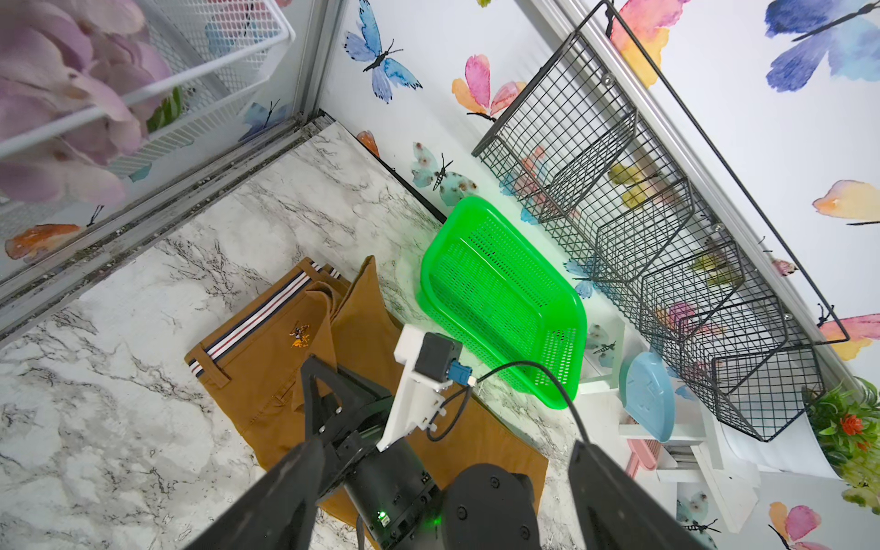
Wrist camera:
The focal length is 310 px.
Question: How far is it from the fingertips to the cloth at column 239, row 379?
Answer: 372 millimetres

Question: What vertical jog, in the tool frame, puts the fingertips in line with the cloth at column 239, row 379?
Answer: 177 millimetres down

